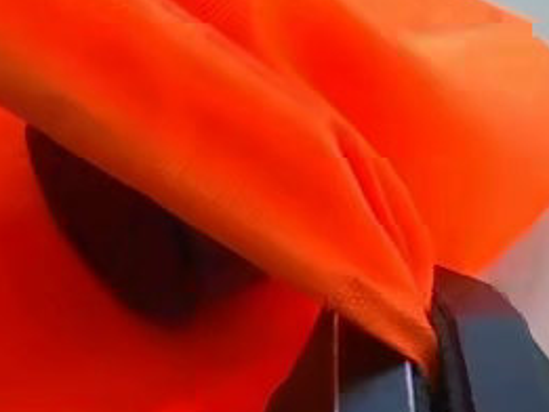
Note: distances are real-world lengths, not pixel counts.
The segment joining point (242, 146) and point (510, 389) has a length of 1 inch.
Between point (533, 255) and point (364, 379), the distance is 6 inches.
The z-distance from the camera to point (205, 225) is 3 inches.
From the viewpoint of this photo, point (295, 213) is 3 inches away.
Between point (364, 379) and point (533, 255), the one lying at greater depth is point (533, 255).
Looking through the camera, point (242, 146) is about 3 inches away.
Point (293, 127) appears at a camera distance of 3 inches.
